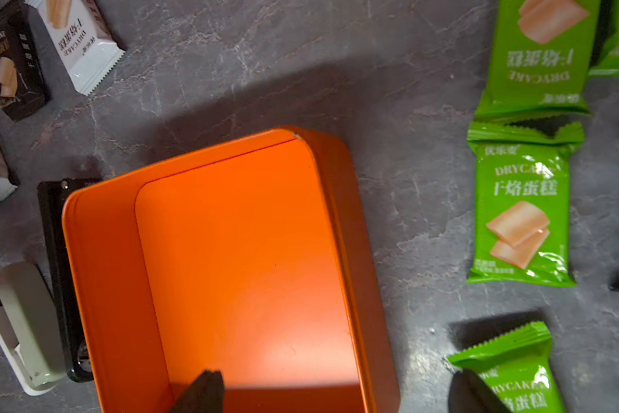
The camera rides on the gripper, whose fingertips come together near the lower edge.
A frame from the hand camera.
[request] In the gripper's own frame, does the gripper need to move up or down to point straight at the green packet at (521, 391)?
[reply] down
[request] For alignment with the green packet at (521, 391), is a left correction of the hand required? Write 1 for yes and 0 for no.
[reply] 0
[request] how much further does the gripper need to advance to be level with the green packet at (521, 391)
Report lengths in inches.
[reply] 2.4
